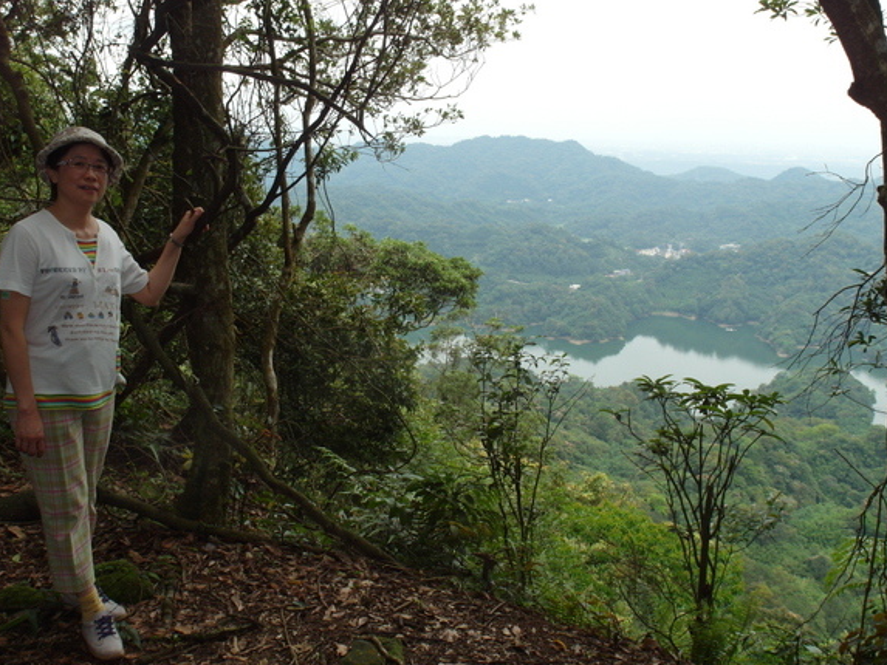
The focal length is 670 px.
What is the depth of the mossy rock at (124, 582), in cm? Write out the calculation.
Edge pixels: (96, 582), (153, 582)
Real size ≈ 18.3 cm
Size in the image = 153 - 96 = 57 px
Distance = focal length * real size / size in the image = 670 * 18.3 / 57 = 215.1 cm
